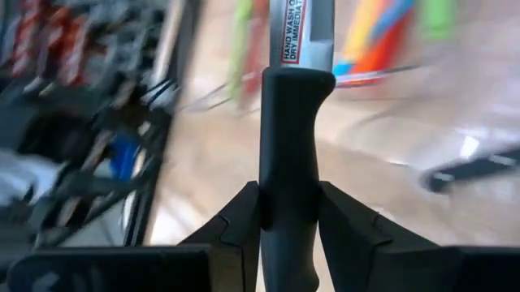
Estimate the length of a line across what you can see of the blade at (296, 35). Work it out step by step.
True size ≈ 2.0 cm
Endpoints: (270, 35), (333, 35)
Size in the image = 333 − 270 = 63 px
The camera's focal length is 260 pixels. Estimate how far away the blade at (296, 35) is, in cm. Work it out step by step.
Distance = focal length × true size ÷ size in the image = 260 × 2.0 ÷ 63 = 8.3 cm
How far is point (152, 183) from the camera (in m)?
0.641
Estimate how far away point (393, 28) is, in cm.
28.0
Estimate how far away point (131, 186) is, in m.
0.603
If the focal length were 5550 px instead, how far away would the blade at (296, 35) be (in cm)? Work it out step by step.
Distance = focal length × true size ÷ size in the image = 5550 × 2.0 ÷ 63 = 176.2 cm
